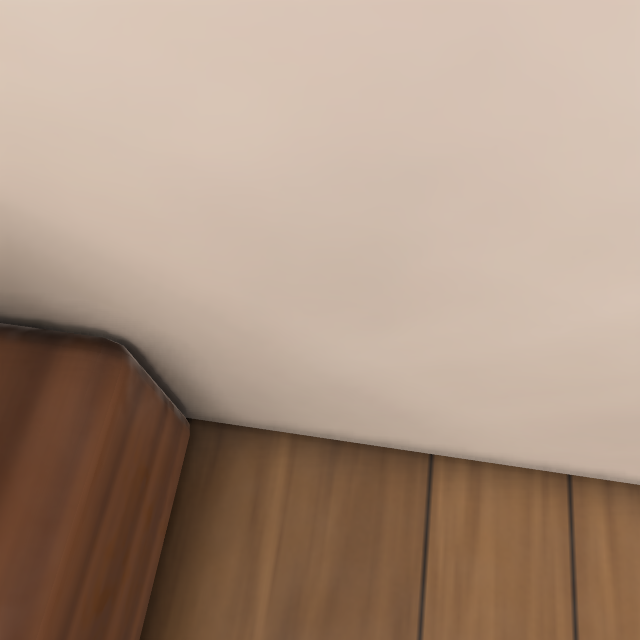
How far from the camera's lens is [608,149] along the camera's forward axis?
153mm

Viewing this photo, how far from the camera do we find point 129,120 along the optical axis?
171mm

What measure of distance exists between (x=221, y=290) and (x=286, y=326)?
0.149 feet

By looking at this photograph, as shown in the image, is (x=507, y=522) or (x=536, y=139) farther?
(x=507, y=522)

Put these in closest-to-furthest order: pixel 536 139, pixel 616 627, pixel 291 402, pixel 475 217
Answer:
pixel 536 139
pixel 475 217
pixel 291 402
pixel 616 627

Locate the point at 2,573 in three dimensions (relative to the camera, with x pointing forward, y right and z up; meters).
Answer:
(0.288, -0.166, -0.132)

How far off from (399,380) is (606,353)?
0.123 meters

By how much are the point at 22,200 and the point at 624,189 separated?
0.220m

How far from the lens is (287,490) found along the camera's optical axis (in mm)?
517

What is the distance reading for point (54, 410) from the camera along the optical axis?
32.4cm

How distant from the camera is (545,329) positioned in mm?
258

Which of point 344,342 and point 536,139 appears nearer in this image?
point 536,139

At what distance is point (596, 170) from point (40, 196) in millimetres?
200

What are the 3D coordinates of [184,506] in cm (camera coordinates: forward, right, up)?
(51.1, -12.6, -17.3)

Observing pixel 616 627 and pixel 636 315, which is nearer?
pixel 636 315

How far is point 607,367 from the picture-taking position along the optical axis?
0.941ft

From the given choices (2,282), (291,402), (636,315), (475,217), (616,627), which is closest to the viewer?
(475,217)

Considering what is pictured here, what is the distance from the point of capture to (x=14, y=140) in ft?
0.618

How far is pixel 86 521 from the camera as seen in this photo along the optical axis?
0.319 metres

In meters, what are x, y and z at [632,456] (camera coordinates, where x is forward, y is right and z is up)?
(0.435, 0.246, -0.108)

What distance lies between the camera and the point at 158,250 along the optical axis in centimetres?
24.4

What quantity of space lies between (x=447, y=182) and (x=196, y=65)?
8.2 centimetres

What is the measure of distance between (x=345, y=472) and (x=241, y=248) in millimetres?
346
